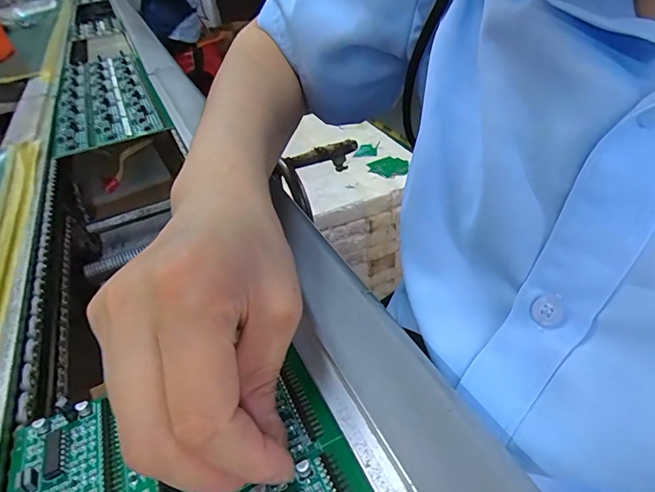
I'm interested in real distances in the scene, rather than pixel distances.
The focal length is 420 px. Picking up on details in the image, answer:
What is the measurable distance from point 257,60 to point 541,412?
0.272 meters

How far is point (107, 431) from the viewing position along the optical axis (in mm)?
181

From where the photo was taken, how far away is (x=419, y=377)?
172 millimetres

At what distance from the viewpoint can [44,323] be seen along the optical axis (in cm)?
25.1

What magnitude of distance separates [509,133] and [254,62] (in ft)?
0.656

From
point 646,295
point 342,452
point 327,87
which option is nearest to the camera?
point 646,295

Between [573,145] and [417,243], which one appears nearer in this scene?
[573,145]

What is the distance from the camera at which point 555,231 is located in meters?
0.162

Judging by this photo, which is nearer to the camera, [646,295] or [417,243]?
[646,295]

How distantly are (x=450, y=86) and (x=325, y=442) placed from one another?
0.553 ft

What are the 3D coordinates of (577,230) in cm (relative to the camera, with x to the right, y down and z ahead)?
(9.2, -0.6, 15.6)

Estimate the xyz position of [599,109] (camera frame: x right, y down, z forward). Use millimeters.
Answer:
(86, -43, 133)

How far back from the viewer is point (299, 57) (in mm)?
294

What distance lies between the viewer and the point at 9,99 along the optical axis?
2.362 feet

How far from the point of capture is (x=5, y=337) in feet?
0.721

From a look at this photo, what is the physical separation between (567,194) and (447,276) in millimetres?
69

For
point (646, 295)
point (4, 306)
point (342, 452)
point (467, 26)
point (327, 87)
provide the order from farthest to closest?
1. point (327, 87)
2. point (4, 306)
3. point (467, 26)
4. point (342, 452)
5. point (646, 295)

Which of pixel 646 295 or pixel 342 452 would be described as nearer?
pixel 646 295

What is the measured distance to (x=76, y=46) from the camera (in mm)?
1071

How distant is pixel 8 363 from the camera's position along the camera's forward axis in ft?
0.681

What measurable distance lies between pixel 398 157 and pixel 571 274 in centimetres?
75.4

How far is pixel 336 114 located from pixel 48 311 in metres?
0.230

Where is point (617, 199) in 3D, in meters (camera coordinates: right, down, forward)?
(0.098, -0.016, 0.143)
